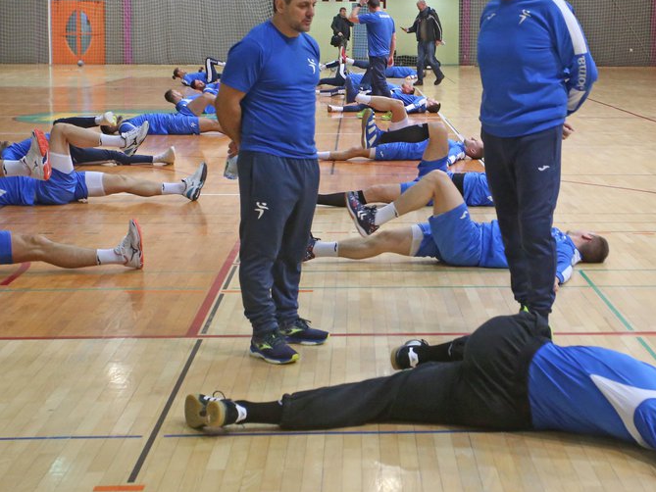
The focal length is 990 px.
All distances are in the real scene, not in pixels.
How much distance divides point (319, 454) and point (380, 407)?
1.16ft

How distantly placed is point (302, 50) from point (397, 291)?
1960 mm

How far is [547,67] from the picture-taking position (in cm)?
513

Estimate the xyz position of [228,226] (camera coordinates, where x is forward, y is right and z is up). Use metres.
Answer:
(8.45, -0.84, 0.16)

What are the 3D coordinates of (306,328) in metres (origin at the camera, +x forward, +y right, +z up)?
(5.37, -0.12, -0.45)

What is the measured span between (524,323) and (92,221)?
17.7ft

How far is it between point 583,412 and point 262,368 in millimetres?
1709

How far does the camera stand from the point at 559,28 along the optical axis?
506 centimetres

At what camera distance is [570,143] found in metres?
13.7

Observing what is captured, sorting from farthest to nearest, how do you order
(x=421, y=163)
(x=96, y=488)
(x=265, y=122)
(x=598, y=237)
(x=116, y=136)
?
(x=116, y=136) → (x=421, y=163) → (x=598, y=237) → (x=265, y=122) → (x=96, y=488)

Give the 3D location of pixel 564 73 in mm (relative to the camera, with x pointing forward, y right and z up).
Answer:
(5244, 1267, 928)

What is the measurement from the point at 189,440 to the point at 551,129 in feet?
8.00

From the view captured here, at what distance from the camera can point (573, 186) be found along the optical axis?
10.2 meters

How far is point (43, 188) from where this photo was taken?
9.16 metres

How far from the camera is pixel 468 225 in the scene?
6.71 m

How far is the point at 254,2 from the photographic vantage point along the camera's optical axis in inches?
1238

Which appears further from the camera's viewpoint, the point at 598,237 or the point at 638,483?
the point at 598,237

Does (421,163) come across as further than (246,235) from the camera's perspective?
Yes

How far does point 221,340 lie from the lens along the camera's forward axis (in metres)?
5.44

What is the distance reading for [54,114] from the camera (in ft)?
55.4

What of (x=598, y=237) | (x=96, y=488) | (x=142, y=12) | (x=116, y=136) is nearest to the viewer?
(x=96, y=488)

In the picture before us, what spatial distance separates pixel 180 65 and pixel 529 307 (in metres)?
28.1

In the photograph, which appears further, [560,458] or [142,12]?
[142,12]
